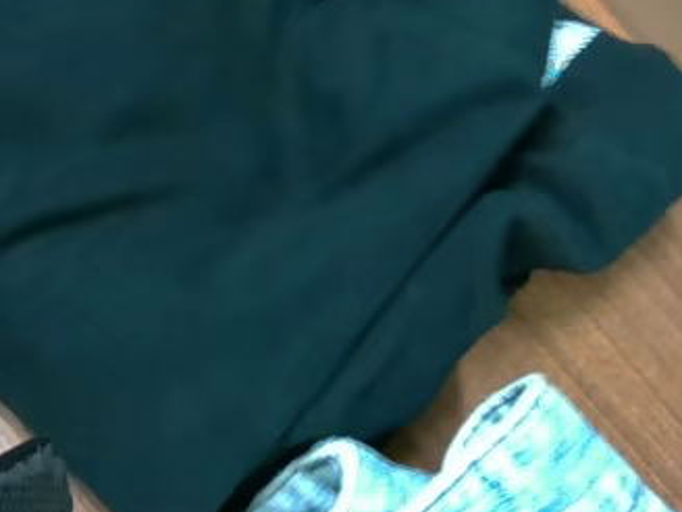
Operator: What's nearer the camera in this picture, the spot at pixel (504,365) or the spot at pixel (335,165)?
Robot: The spot at pixel (335,165)
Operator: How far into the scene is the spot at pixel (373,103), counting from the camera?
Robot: 0.203 m
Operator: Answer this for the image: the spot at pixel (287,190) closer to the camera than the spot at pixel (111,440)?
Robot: No
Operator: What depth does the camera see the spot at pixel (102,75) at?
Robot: 0.190 m
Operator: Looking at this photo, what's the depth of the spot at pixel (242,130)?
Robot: 0.208 m
